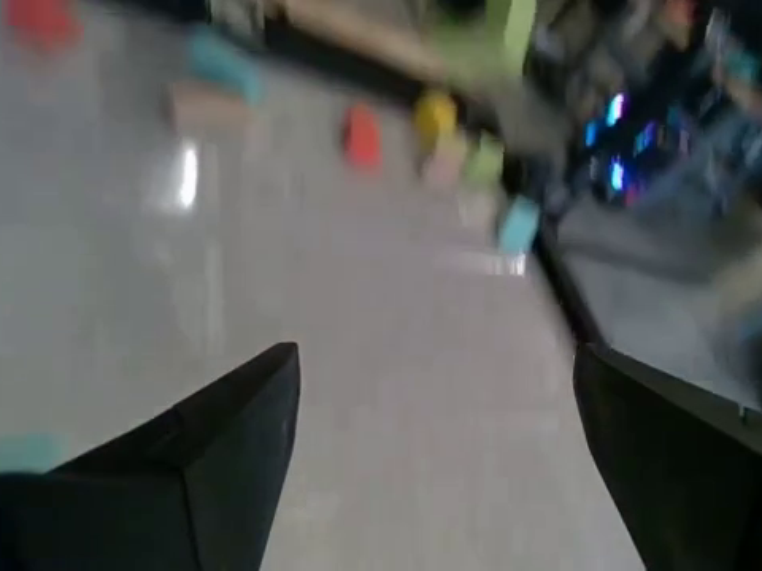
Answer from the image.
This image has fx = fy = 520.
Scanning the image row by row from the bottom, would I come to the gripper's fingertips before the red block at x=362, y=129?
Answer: yes
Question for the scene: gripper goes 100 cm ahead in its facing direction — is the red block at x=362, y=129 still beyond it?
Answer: no
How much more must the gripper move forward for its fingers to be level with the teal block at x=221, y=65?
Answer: 34.9 cm
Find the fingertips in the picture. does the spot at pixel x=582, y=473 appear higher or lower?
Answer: lower
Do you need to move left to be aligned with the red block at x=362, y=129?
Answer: yes
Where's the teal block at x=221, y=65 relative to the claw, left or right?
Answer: left
